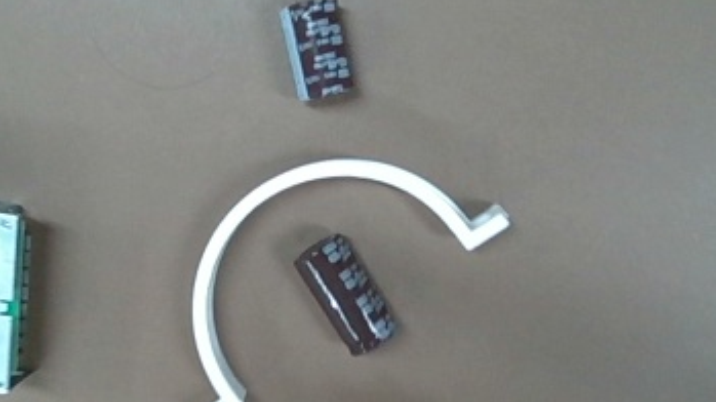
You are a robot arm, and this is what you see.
Input: If the two vertical halves of the frame changed places, would the white curved bracket be found to the right of the centre line? Answer in JSON.
Output: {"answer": "no"}
Input: If you traced a finger across the picture starting from its right side, would it hit the white curved bracket after the dark electrolytic capacitor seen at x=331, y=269? Answer in JSON.
Output: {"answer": "no"}
